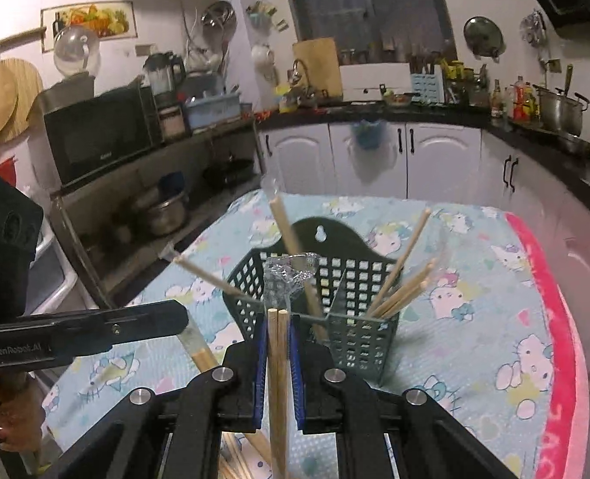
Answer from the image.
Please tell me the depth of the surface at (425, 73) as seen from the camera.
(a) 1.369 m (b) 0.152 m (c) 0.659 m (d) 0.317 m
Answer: a
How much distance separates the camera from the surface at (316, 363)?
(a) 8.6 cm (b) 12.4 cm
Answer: a
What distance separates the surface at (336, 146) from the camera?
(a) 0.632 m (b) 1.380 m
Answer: b
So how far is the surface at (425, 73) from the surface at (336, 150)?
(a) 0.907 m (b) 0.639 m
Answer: a
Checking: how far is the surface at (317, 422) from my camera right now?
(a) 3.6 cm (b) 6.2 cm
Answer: b
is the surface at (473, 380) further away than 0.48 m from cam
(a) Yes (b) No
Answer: b
